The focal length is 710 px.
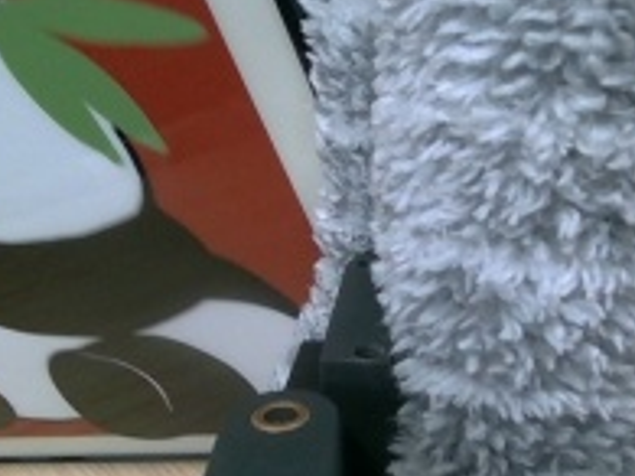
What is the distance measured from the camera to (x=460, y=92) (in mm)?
69

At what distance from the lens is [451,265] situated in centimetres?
7.3

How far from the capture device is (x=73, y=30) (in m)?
0.10

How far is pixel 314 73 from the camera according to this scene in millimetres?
86

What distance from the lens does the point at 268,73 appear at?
3.41 inches

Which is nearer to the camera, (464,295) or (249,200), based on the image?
(464,295)

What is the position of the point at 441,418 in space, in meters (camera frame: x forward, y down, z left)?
(0.074, 0.019, -0.013)

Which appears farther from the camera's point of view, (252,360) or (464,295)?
(252,360)

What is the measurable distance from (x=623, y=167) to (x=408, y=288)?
0.084ft

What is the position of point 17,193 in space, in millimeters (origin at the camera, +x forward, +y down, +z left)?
(132, -7, 51)

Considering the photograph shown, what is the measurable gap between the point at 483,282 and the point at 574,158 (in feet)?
0.05

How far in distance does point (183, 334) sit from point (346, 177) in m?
0.08

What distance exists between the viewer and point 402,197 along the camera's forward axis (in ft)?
0.25

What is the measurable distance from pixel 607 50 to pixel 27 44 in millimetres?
81

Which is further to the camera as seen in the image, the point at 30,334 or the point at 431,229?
the point at 30,334

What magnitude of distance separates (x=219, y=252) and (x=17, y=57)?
45 millimetres

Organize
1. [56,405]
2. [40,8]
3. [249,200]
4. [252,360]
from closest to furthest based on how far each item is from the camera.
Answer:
1. [40,8]
2. [249,200]
3. [252,360]
4. [56,405]

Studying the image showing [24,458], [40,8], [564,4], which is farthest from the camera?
[24,458]

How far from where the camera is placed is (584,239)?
6.7 centimetres

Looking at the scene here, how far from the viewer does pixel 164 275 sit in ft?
0.47

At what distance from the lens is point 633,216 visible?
6.5 centimetres

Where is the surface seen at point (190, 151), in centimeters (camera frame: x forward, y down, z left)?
(11.8, -1.4, 1.9)
